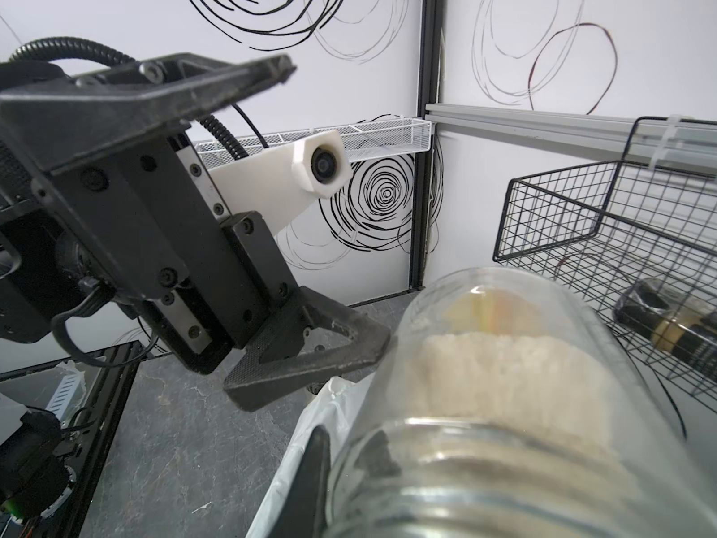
**Checking: how far is the spot at <471, 46> from the spot at <2, 213> (centimeters)? No need to be exact. Don't use digits.**
sixty-six centimetres

**Checking: how far is the spot at <692, 158> from the spot at <565, 57> (centimeters)? No need to be exact. Don't use digits.**
twenty-one centimetres

**Checking: how far is the spot at <170, 407> from the spot at <87, 419> (centimeters)? No need to be exact. Don't use digits.**
fourteen centimetres

